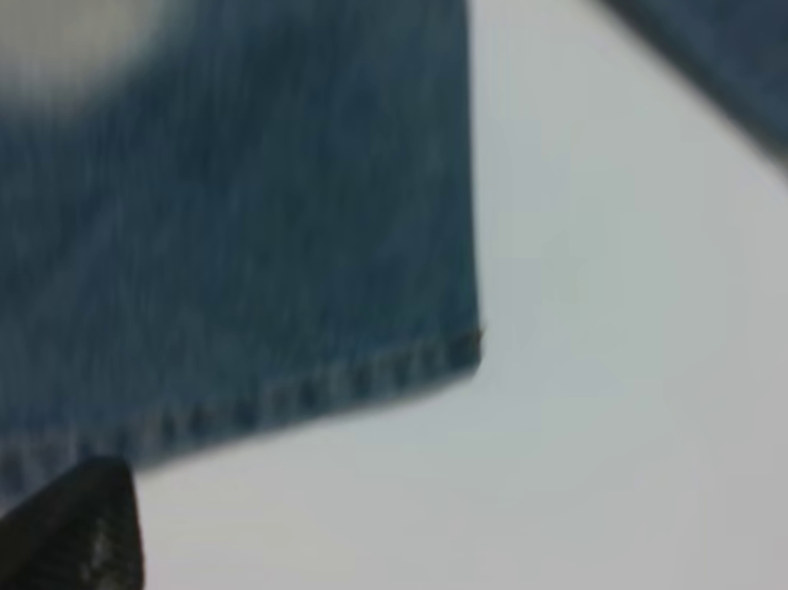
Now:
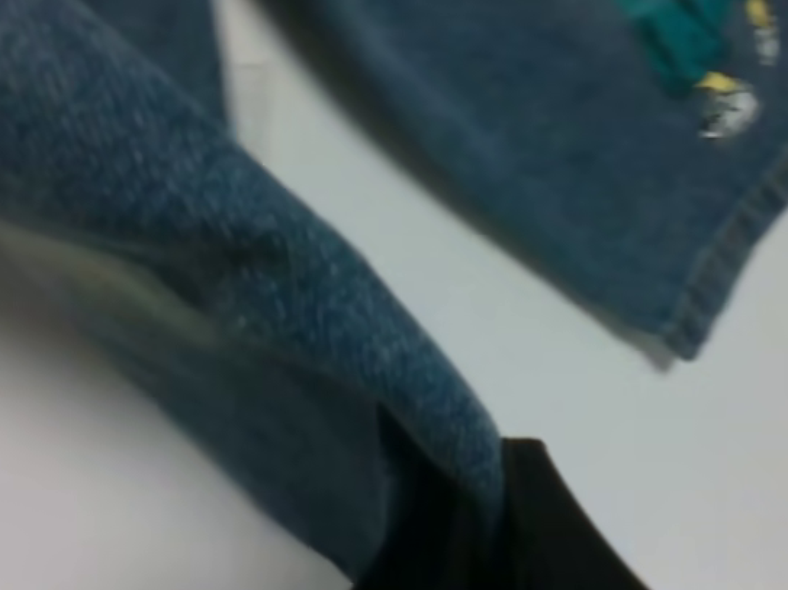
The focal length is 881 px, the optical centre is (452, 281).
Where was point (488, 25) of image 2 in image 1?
out of view
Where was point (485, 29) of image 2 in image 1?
out of view
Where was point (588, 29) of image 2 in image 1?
out of view
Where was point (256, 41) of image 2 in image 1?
out of view
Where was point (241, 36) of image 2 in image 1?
out of view
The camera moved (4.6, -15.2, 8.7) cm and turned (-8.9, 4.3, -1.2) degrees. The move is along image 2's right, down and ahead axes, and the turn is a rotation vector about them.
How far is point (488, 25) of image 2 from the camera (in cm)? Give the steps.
Same point in image 1: out of view, so can't triangulate
Depth by eye ≈ 25.3 cm
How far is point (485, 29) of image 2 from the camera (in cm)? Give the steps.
Same point in image 1: out of view, so can't triangulate
Depth by eye ≈ 25.3 cm
